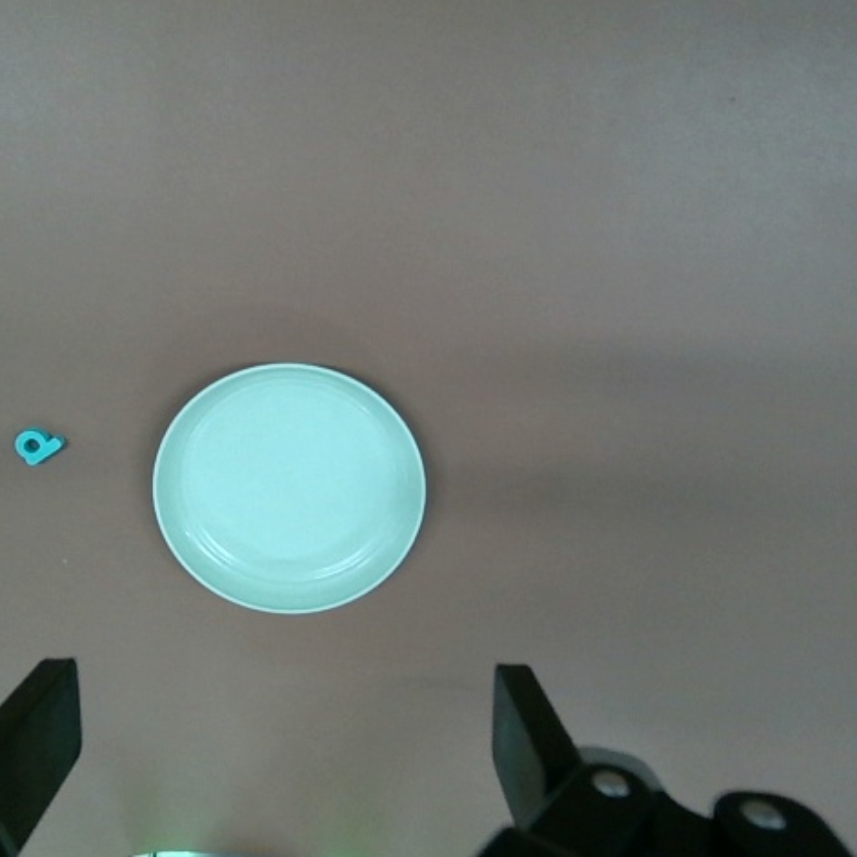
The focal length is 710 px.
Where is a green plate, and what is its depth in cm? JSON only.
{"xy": [290, 488], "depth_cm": 53.5}
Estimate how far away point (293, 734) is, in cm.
61.0
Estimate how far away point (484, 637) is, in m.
0.580
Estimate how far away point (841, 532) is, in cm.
55.2
